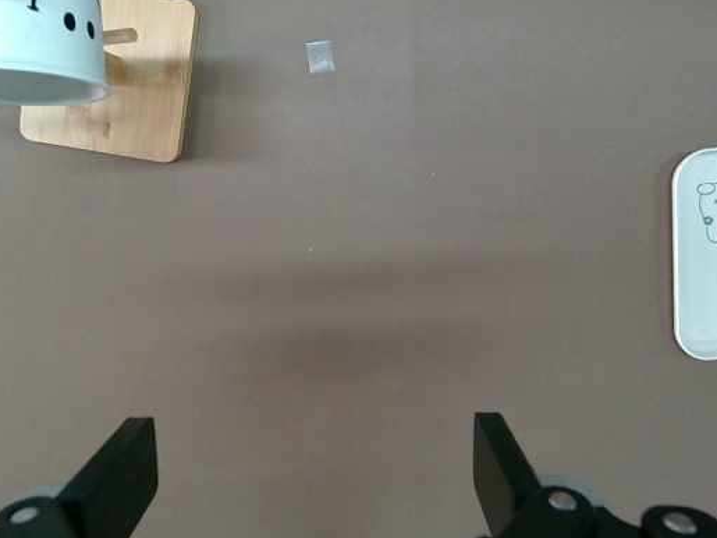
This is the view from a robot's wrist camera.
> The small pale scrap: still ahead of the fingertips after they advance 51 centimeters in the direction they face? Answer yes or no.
no
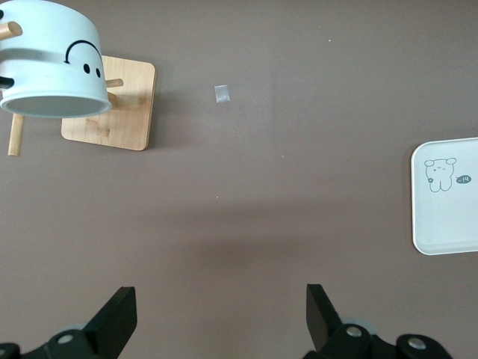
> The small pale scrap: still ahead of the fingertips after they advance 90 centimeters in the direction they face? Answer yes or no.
no
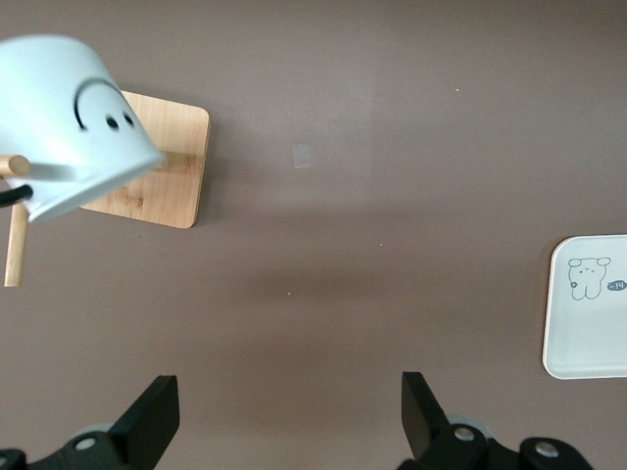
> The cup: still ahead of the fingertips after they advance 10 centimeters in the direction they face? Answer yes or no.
no
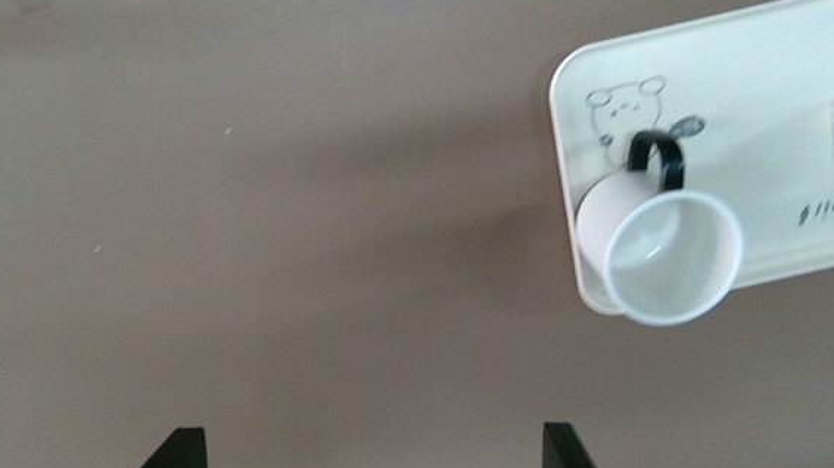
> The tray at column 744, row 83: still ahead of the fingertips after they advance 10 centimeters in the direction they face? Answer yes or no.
yes
